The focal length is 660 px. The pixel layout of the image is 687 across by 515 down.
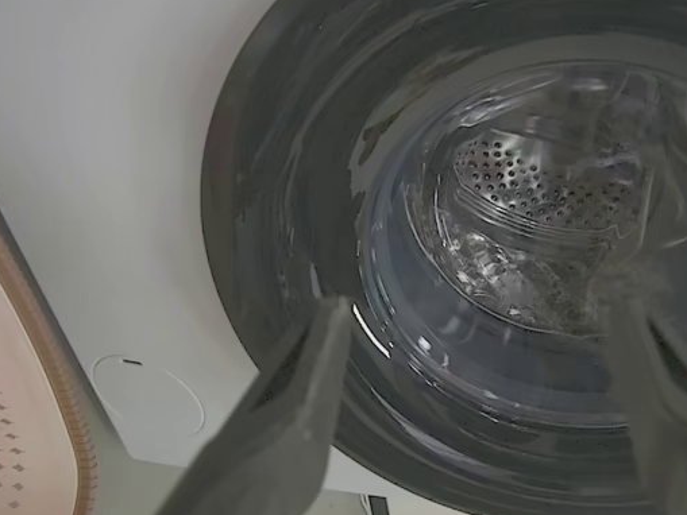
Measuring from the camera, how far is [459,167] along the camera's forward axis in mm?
486

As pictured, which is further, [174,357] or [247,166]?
[174,357]

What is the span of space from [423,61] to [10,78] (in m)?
0.31

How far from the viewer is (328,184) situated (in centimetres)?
47.8

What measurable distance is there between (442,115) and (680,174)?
17.2 cm

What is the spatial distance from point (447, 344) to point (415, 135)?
0.652 feet

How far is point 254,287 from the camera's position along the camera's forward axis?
522 mm

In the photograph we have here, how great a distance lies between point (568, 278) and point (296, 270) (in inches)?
8.59

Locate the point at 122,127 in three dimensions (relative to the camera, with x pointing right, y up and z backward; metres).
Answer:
(-0.158, 0.096, -0.529)

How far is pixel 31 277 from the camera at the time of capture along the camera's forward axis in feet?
2.20

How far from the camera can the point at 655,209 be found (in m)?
0.46

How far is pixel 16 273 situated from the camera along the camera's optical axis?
46.8 cm

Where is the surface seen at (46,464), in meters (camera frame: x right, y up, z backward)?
(-0.216, -0.154, -0.541)

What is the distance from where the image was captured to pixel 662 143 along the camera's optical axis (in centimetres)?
41.7

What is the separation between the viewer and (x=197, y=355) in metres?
0.66

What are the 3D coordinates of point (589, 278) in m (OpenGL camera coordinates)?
(0.199, -0.017, -0.517)

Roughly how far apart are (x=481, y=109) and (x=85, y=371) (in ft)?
1.63

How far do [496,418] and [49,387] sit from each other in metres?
0.35

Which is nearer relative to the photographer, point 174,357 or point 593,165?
point 593,165

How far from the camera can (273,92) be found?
43.6 cm
